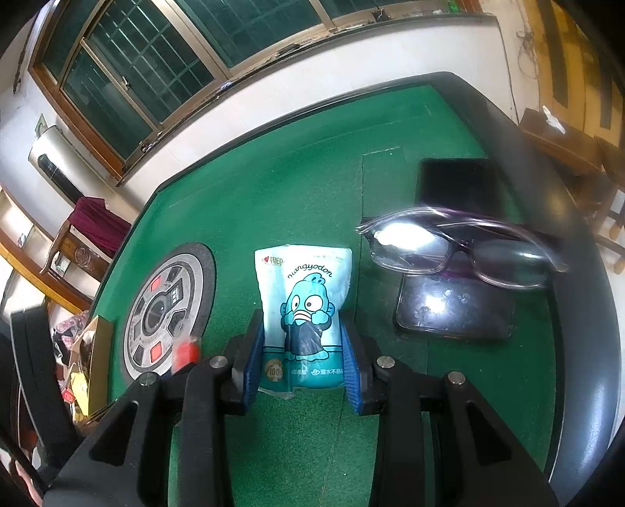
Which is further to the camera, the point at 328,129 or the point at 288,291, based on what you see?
the point at 328,129

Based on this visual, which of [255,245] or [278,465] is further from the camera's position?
[255,245]

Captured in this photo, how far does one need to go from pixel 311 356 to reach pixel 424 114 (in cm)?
31.7

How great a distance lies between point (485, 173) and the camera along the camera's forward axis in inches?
6.09

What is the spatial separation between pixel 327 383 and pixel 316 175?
0.231 metres

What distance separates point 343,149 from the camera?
0.276 meters

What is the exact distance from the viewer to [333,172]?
0.257 m

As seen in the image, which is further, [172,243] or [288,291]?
[172,243]

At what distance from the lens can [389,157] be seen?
0.228 m

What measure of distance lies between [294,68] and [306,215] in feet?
3.262

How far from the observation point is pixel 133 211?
1671 millimetres

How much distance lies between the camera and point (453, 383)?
6.2cm

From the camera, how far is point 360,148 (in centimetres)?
26.1

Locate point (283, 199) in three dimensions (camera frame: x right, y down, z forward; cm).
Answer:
(-2.0, -6.7, 27.2)

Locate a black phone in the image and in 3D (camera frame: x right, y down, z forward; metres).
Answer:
(453,312), at (0.090, 0.032, 0.120)

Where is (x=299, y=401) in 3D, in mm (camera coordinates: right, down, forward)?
(-1, 92, 136)

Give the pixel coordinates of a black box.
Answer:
(457, 187)

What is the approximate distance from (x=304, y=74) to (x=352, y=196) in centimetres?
98.3

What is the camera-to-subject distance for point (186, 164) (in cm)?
135.0
